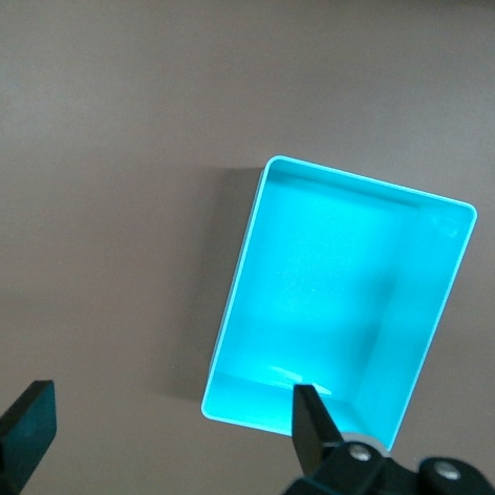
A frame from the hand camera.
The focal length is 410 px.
1. how far the turquoise bin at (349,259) from gripper fingers
448 millimeters
